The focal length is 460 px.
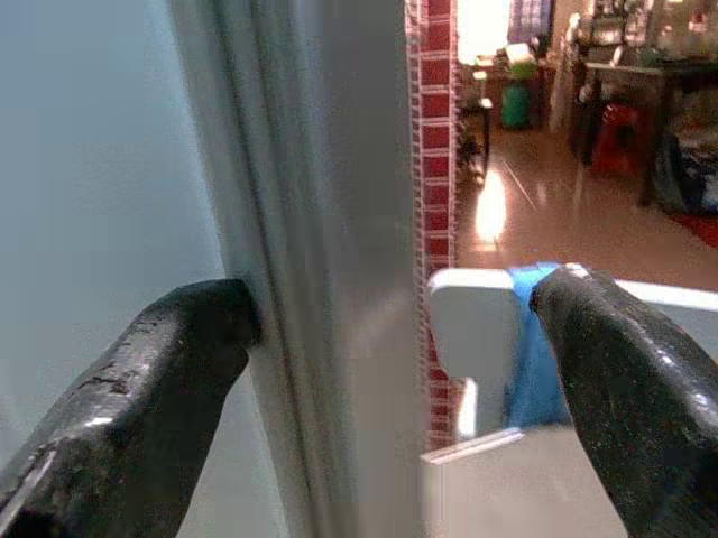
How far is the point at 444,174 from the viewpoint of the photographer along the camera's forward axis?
722 millimetres

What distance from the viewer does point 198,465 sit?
7.7cm

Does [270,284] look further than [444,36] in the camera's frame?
No

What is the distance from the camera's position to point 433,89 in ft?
2.174

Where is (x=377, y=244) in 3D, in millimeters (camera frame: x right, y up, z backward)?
(4, 4, -93)

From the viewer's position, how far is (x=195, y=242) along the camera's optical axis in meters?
0.100

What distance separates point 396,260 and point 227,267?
0.117 feet

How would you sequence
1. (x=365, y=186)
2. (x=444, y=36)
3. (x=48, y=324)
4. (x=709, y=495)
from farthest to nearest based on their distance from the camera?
(x=444, y=36)
(x=48, y=324)
(x=365, y=186)
(x=709, y=495)

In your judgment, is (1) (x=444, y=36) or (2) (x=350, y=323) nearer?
(2) (x=350, y=323)

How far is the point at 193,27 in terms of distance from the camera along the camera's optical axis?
7.2cm

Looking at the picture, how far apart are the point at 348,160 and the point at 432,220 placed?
2.278 ft

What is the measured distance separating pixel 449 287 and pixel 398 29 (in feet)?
1.674

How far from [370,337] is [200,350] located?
38 mm

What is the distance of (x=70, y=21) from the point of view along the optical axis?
0.262 feet

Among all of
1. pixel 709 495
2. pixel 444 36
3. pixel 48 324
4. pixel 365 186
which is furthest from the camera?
pixel 444 36

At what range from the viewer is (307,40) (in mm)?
72

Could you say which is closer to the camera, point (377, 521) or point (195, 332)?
point (195, 332)

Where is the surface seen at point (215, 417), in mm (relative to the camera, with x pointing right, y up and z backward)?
(-27, -29, -86)

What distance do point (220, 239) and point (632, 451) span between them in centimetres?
8.0

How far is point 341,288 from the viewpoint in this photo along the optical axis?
91mm

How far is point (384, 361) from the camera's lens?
0.104 m

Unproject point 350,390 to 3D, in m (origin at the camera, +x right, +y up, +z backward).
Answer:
(-0.002, -0.028, -0.103)
